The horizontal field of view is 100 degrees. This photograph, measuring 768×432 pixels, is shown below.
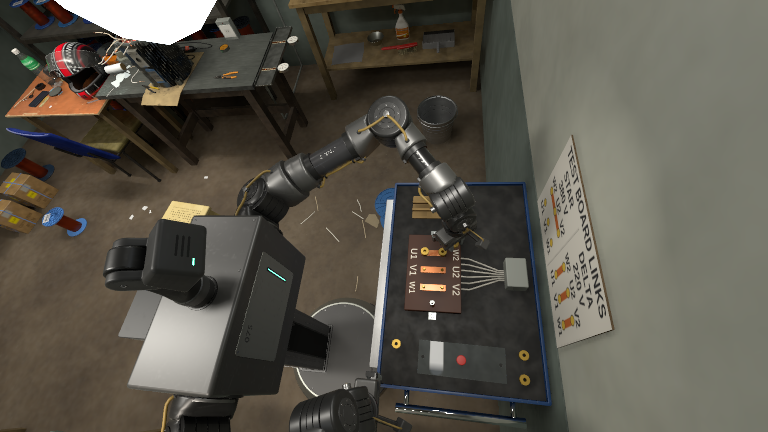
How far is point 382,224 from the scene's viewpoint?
2229mm

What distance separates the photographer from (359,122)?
75.2 centimetres

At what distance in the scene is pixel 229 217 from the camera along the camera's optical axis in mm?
723

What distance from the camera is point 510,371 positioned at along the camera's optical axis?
2.900ft

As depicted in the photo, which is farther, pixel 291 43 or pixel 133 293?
pixel 133 293

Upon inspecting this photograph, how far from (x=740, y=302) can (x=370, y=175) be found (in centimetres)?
221.6

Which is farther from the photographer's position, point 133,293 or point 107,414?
point 133,293

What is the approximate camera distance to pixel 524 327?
0.928 m

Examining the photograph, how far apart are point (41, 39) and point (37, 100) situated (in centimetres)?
87.4

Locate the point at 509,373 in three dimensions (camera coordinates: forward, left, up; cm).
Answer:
(88.2, -34.1, -42.8)

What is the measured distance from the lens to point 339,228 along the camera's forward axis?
2280mm

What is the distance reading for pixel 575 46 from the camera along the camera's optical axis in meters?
0.723

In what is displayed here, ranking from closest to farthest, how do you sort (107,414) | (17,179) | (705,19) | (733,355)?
(733,355)
(705,19)
(107,414)
(17,179)

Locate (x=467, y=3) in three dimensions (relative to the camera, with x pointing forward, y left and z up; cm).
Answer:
(253.6, -65.3, 166.2)

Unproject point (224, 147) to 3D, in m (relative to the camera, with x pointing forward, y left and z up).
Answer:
(2.840, 1.397, 0.600)

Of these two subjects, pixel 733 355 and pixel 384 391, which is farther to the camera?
pixel 384 391

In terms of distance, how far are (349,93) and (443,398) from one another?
245.8 centimetres

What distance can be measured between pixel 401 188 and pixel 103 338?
93.29 inches

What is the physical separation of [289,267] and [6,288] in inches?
125.39

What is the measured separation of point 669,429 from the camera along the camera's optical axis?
409mm

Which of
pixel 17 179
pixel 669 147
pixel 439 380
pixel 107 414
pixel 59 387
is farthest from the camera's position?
pixel 17 179

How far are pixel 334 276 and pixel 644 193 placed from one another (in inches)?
72.67

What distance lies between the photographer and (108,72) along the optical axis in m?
2.170
